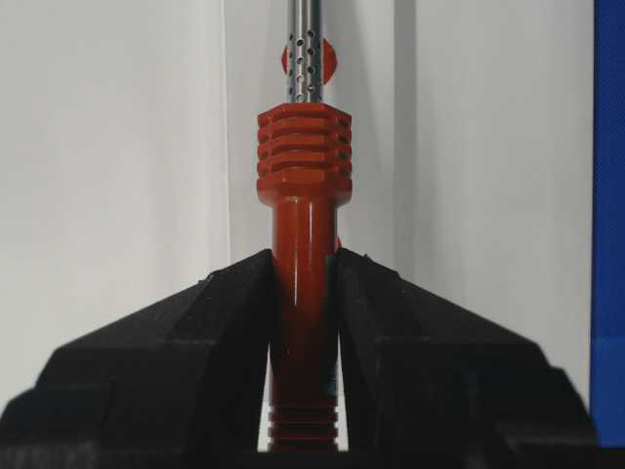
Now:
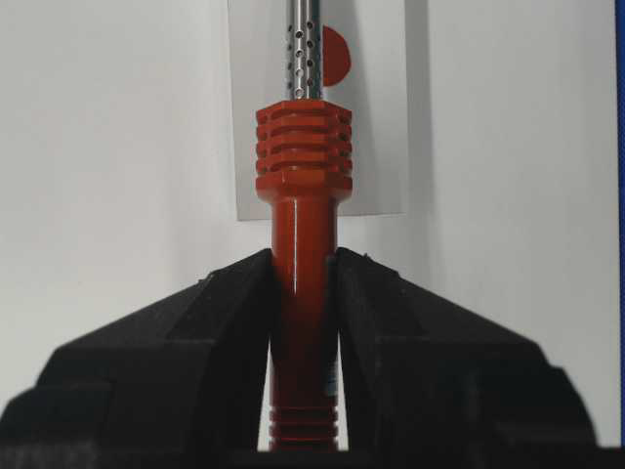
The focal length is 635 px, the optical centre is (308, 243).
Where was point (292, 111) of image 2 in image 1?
moved
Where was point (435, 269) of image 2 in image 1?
hidden
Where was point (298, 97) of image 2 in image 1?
moved
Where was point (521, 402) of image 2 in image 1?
on the gripper
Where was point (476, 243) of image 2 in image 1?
hidden
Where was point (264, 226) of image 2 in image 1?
hidden
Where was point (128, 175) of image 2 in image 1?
hidden
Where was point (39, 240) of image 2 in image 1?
hidden
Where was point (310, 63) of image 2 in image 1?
moved
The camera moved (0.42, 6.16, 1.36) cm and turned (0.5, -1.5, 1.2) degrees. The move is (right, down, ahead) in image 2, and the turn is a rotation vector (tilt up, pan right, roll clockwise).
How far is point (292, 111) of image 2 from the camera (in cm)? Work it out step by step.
Match in image 1: it moved, so can't triangulate
Depth ≈ 15.4 cm
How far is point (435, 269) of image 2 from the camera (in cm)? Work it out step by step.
Match in image 1: hidden, so can't triangulate
Depth ≈ 22.6 cm
